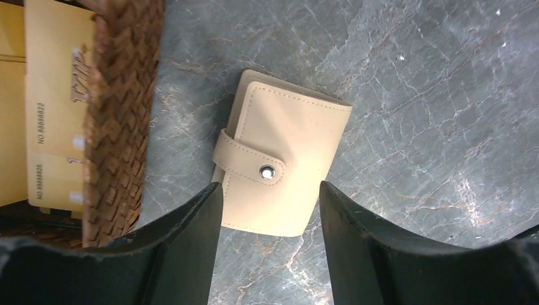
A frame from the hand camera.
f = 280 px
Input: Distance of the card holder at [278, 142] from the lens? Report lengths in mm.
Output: Depth: 169 mm.
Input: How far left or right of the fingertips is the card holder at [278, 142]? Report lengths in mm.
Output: Roughly 5 mm to the right.
